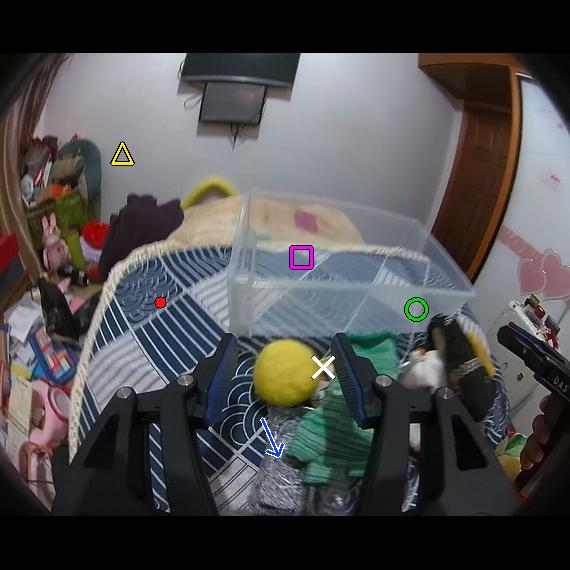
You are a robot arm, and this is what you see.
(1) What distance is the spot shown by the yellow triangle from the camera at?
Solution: 99.0 centimetres.
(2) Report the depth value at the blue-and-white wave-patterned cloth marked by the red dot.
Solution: 19.8 centimetres.
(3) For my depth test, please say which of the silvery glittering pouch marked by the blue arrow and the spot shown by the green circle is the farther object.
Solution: The spot shown by the green circle.
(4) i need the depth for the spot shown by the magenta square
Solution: 28.6 centimetres.
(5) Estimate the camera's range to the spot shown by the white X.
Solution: 16.9 centimetres.
